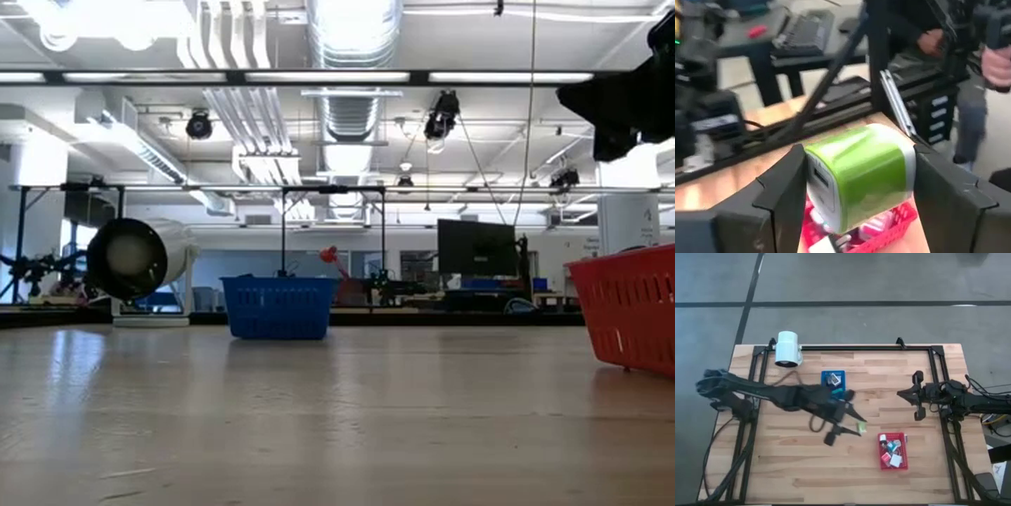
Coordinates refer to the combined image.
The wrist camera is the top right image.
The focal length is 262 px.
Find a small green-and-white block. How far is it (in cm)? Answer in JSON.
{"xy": [859, 173], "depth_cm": 8.6}
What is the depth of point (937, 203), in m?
0.079
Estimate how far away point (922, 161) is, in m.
0.090
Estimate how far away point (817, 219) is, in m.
0.375
